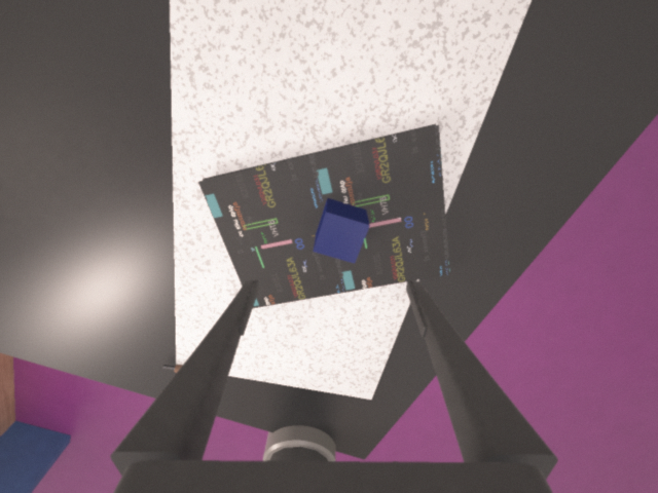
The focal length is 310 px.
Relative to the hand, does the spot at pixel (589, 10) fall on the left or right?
Right

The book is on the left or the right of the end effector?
Left

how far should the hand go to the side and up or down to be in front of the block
Right by 7 millimeters, up by 12 millimeters

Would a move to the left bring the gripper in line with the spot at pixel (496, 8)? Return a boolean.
False

